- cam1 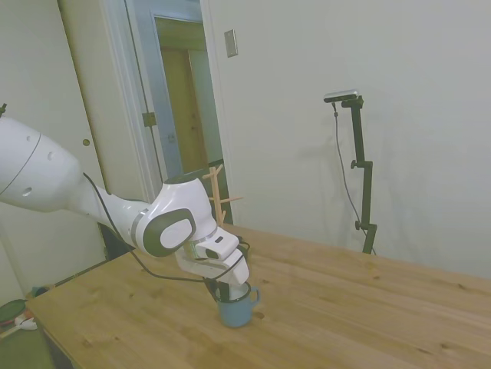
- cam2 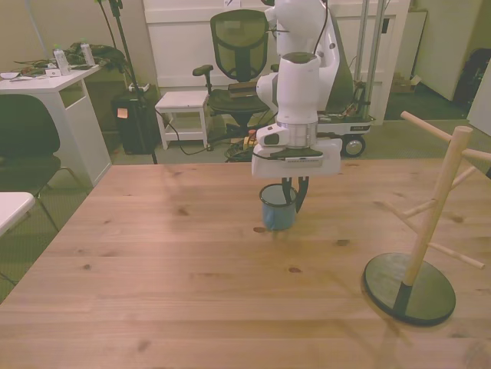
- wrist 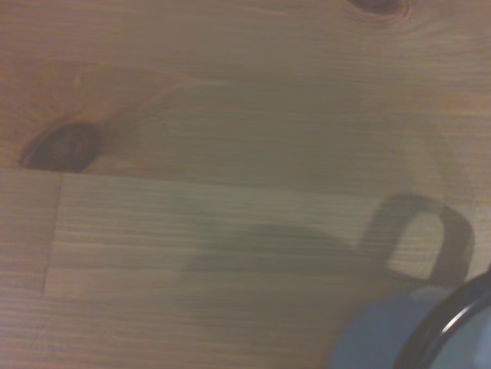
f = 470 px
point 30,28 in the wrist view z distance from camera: 19.1 cm
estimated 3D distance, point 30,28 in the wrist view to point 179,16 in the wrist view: 6.0 cm
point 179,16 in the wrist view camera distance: 19.4 cm
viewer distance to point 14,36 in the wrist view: 19.0 cm
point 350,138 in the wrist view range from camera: 18.6 cm
